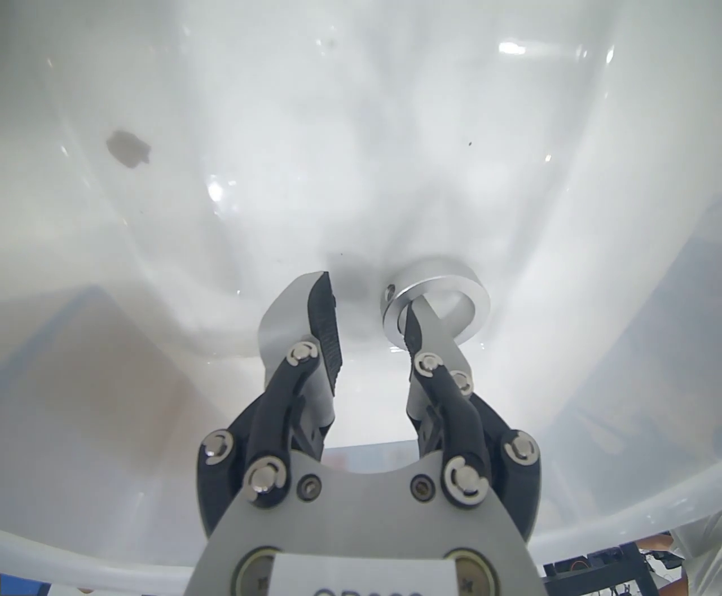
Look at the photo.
Which is more close to camera, the spot at <476, 140> or the spot at <428, 306>?
the spot at <476, 140>
Which is more close to camera, the spot at <345, 119> or the spot at <308, 487>?
the spot at <308, 487>
Depth to the spot at <215, 130>, please.
0.086 metres
For this image, determine the depth of the spot at <340, 96>.
0.083 metres
the depth at the spot at <214, 90>?
0.078 metres
Between the spot at <215, 130> and the spot at <345, 119>, what's the distance?
0.043 metres
